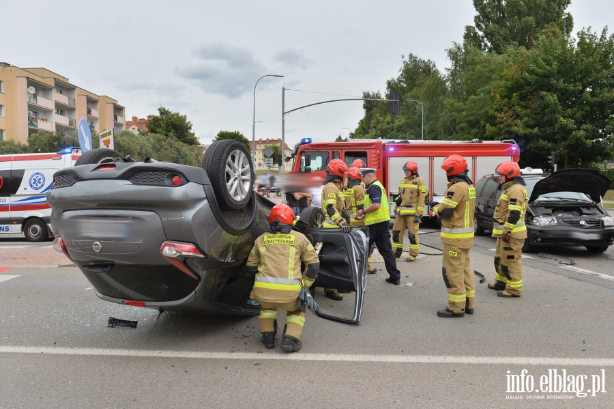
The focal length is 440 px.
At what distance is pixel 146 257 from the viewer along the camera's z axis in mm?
3352

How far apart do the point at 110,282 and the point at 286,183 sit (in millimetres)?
3149

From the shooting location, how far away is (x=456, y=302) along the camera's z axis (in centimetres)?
493

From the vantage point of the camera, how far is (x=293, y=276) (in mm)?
3932

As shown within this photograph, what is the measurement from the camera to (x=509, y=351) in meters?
3.94

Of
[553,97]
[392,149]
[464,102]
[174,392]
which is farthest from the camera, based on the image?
[464,102]

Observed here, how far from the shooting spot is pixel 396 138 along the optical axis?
45094 mm

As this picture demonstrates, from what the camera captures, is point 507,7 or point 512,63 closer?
point 512,63

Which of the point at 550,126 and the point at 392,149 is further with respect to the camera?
the point at 550,126

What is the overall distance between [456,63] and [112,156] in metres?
39.2

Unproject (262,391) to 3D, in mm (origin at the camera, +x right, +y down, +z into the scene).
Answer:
(-323, 1372, 3205)

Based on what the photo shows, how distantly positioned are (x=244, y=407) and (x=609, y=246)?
9192 millimetres

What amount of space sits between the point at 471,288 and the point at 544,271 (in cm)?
300

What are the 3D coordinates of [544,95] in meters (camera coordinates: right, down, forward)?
(13.08, -5.97, 24.03)

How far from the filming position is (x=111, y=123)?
58938 mm

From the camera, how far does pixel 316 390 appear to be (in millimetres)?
3209

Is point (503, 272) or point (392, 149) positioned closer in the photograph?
point (503, 272)

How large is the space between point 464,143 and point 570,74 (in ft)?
49.1

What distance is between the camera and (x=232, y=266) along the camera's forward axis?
400 cm

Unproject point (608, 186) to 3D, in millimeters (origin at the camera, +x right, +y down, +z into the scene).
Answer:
(5503, -336, 7961)

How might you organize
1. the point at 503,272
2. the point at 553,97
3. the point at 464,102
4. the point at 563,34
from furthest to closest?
the point at 464,102, the point at 563,34, the point at 553,97, the point at 503,272

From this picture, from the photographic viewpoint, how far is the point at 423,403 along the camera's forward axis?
3.02 meters

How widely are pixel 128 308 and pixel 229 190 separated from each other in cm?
254
